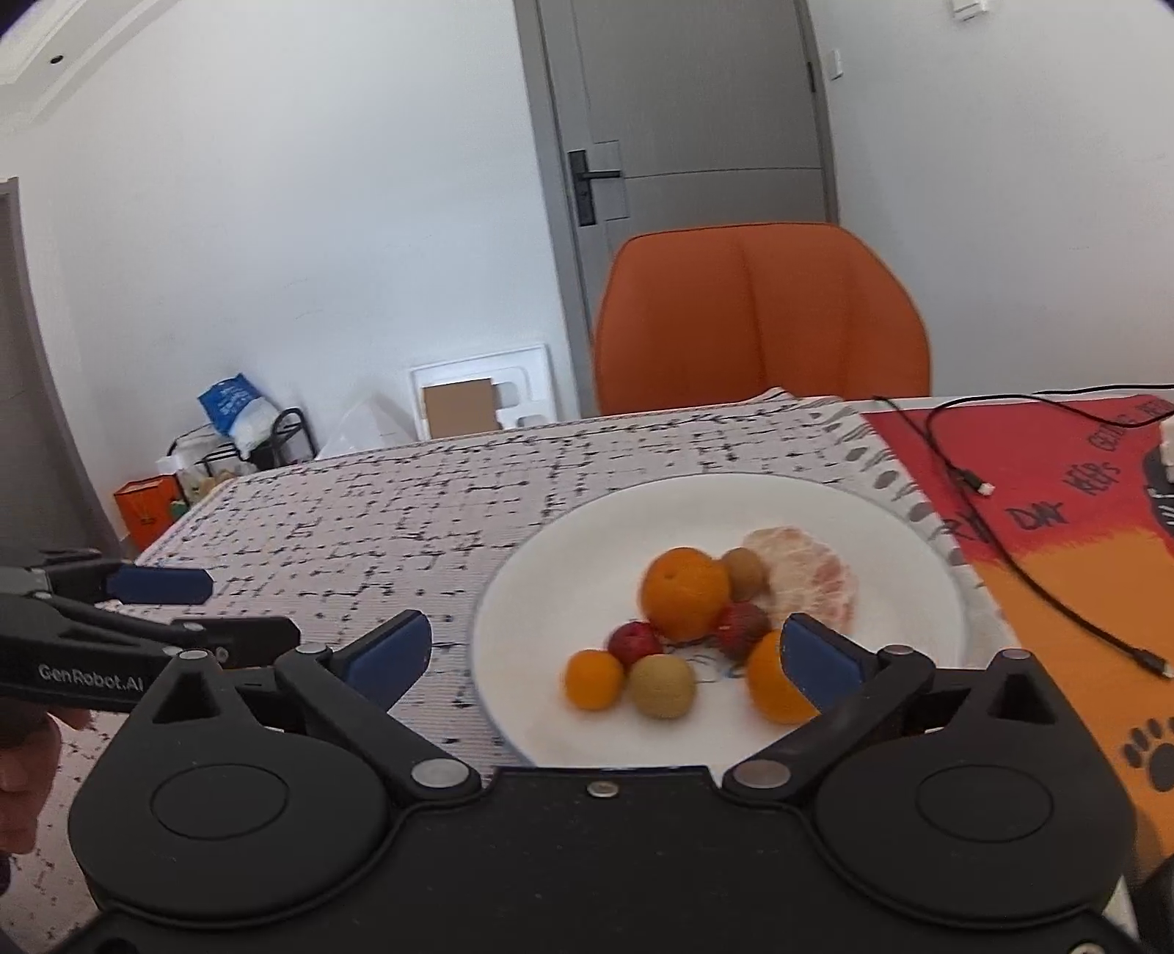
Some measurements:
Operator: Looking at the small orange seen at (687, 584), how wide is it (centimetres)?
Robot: 3.7
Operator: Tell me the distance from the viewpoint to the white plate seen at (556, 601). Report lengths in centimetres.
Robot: 25.7
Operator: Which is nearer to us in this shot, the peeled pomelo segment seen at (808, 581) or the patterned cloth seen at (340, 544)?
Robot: peeled pomelo segment
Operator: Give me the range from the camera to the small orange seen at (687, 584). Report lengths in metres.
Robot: 0.226
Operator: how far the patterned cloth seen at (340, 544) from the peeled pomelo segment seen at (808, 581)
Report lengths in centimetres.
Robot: 31.4
